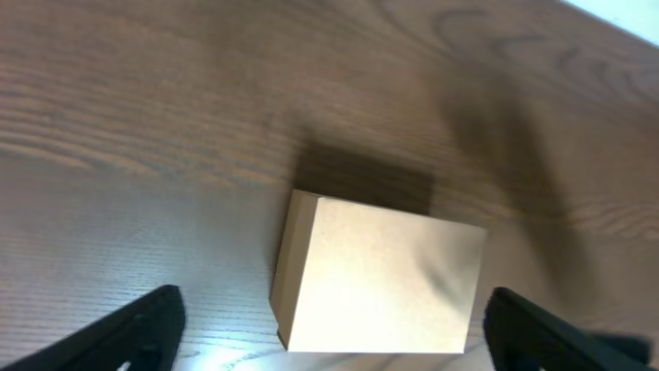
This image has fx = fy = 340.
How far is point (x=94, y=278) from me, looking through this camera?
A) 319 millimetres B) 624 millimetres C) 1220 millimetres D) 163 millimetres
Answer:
A
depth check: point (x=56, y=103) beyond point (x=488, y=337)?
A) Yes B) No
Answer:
A
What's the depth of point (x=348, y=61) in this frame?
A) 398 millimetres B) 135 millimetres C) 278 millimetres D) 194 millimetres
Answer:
A
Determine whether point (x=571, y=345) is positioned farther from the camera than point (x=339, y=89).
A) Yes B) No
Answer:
B
